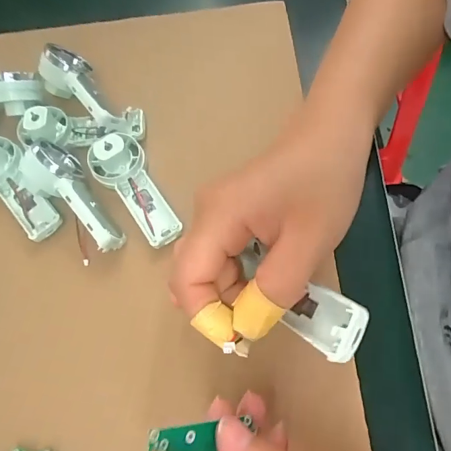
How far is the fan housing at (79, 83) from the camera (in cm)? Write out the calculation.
Edge pixels: (40, 56), (145, 131)
True span ≈ 9.9 cm
Apparent span = sqrt((145 - 40)^2 + (131 - 56)^2) = 129 px
Focal length ≈ 400 px
Distance = focal length * true span / apparent span = 400 * 9.9 / 129 = 30.7 cm
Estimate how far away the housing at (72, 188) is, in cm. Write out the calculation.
Edge pixels: (26, 148), (126, 240)
True span ≈ 9.2 cm
Apparent span = sqrt((126 - 26)^2 + (240 - 148)^2) = 136 px
Distance = focal length * true span / apparent span = 400 * 9.2 / 136 = 27.1 cm
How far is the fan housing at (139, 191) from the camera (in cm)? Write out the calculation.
Edge pixels: (103, 136), (168, 244)
True span ≈ 8.7 cm
Apparent span = sqrt((168 - 103)^2 + (244 - 136)^2) = 126 px
Distance = focal length * true span / apparent span = 400 * 8.7 / 126 = 27.6 cm
